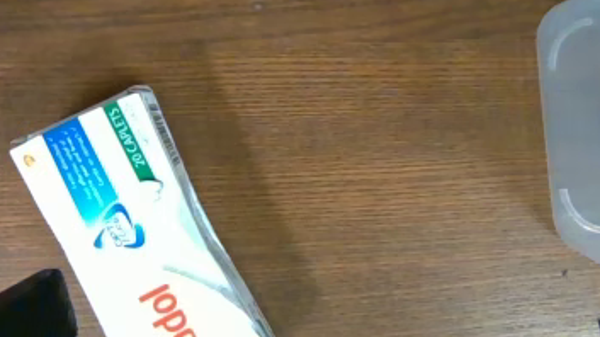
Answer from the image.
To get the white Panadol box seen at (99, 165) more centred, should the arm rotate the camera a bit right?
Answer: no
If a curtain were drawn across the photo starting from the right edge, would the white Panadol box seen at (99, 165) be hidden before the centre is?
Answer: no
